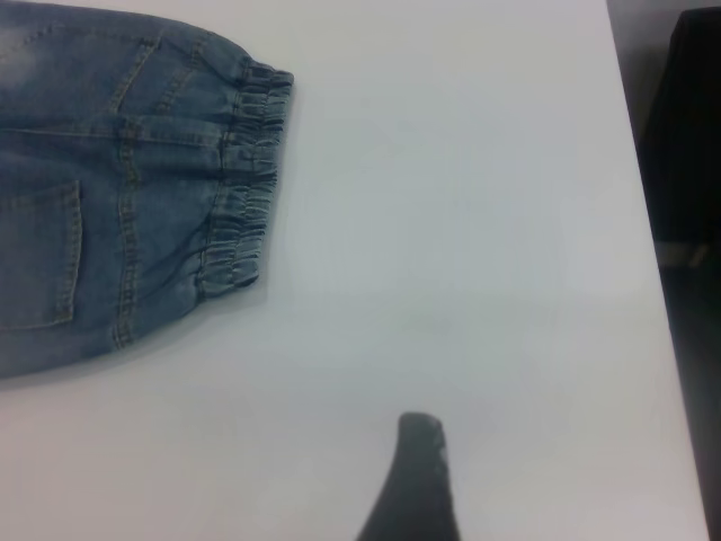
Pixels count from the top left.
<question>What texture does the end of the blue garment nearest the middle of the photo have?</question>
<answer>It is gathered into small, wrinkled ruffles.</answer>
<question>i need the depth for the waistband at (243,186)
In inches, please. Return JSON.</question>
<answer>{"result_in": 20.4}</answer>
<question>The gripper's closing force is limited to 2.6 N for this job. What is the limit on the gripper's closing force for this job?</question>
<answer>The closing force is limited to 2.6 N.</answer>
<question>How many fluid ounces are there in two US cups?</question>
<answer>There are 16 US fluid ounces in two US cups.</answer>
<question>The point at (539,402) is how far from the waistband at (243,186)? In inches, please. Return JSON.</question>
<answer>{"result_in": 10.3}</answer>
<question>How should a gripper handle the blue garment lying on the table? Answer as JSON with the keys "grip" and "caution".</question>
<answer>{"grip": "pinch a fold of the fabric firmly", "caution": "lift slowly so it does not slip or bunch up"}</answer>
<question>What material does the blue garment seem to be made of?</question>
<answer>Denim fabric</answer>
